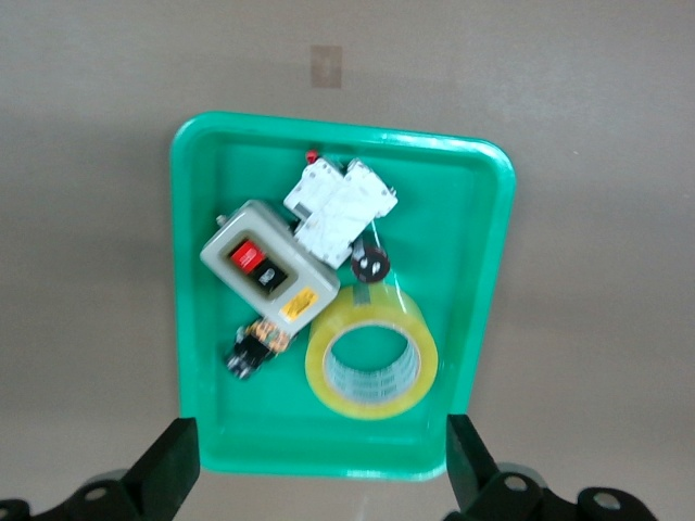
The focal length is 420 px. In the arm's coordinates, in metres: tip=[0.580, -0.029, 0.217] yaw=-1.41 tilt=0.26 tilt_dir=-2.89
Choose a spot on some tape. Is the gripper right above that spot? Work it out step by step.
Tape: at (365, 395)
Where the gripper would land: (331, 266)
Error right in the image ≈ 0.026 m
Error up in the image ≈ -0.123 m
Image right, in the arm's axes = (cos(yaw), sin(yaw)) = (cos(-1.41), sin(-1.41)) = (0.160, -0.987)
Image up, in the arm's axes = (-sin(yaw), cos(yaw)) = (0.987, 0.160)
Move = error right × image right + error up × image up = 0.026 × (0.160, -0.987) + (-0.123) × (0.987, 0.160) = (-0.117, -0.045) m
Target = tip + move = (0.580, -0.029) + (-0.117, -0.045) = (0.463, -0.074) m
Length of the move = √((-0.117)² + (-0.045)²) = 0.125 m
Lined up (within 0.02 m)? 0.125 ≥ 0.02, so no
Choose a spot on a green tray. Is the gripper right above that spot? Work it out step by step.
Green tray: at (264, 423)
Where the gripper would land: (331, 266)
Error right in the image ≈ -0.075 m
Error up in the image ≈ -0.180 m
Image right, in the arm's axes = (cos(yaw), sin(yaw)) = (cos(-1.41), sin(-1.41)) = (0.160, -0.987)
Image up, in the arm's axes = (-sin(yaw), cos(yaw)) = (0.987, 0.160)
Move = error right × image right + error up × image up = -0.075 × (0.160, -0.987) + (-0.180) × (0.987, 0.160) = (-0.190, 0.045) m
Target = tip + move = (0.580, -0.029) + (-0.190, 0.045) = (0.390, 0.016) m
Length of the move = √((-0.190)² + 0.045²) = 0.195 m
Lined up (within 0.02 m)? 0.195 ≥ 0.02, so no
